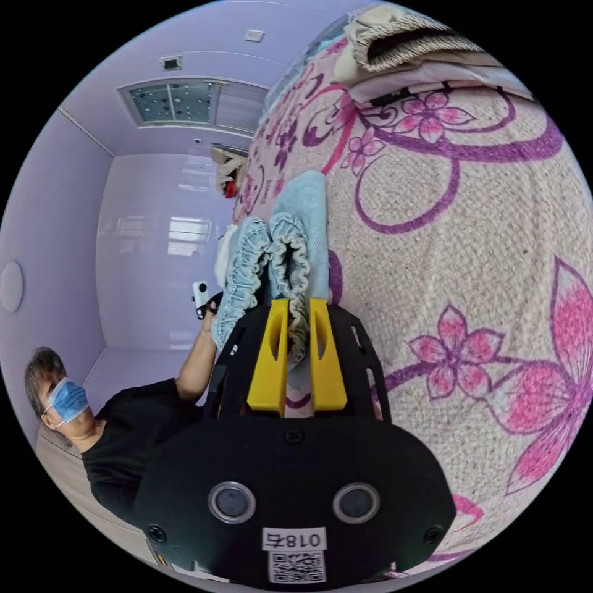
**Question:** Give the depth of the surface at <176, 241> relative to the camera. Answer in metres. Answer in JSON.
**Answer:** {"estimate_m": 2.0}

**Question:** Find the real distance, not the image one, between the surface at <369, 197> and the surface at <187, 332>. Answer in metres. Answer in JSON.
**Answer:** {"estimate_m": 3.0}

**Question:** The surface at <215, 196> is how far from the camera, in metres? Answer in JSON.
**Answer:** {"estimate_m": 2.0}

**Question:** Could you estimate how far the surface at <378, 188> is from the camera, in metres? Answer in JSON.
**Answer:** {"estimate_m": 0.1}

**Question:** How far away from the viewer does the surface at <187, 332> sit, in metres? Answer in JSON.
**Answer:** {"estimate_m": 2.5}

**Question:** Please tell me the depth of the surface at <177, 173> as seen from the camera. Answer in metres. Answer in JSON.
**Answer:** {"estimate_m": 1.7}

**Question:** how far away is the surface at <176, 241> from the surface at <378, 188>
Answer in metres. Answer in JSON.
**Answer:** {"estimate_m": 2.7}

